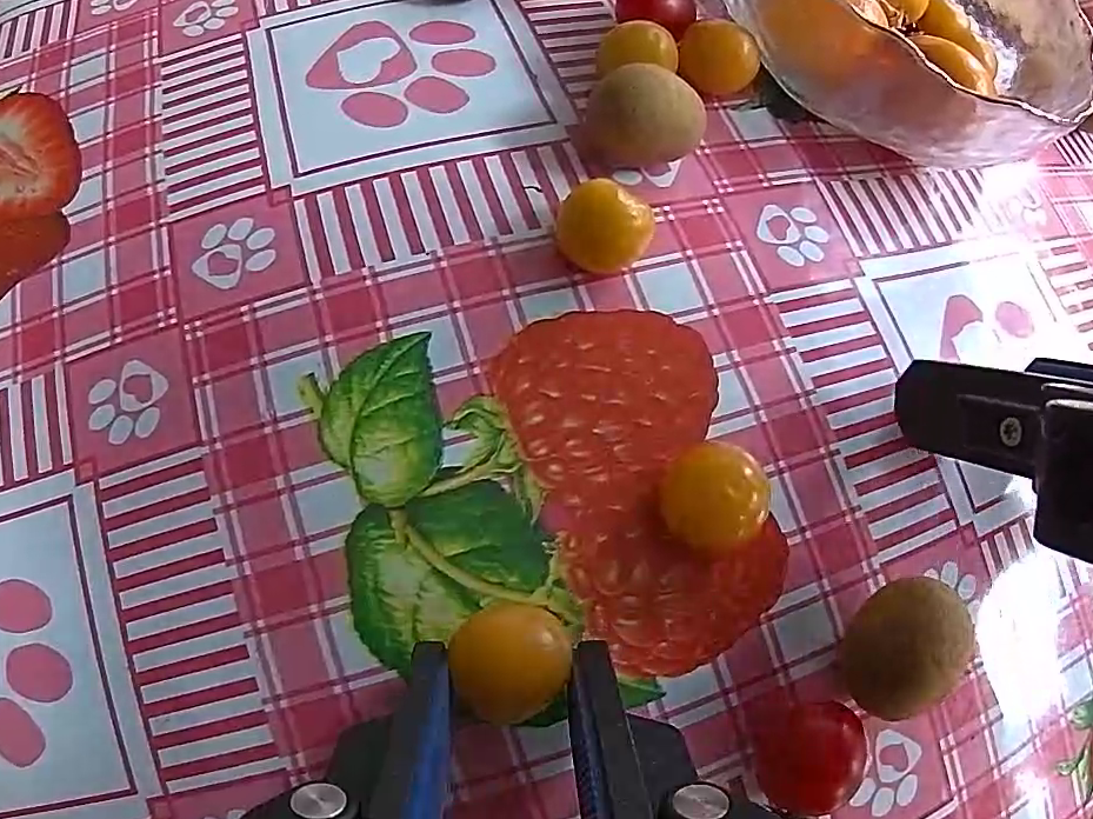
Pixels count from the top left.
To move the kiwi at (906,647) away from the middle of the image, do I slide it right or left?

right

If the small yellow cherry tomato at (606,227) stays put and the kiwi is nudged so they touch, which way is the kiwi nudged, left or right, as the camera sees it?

left

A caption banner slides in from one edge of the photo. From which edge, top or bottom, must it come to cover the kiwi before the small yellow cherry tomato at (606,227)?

bottom

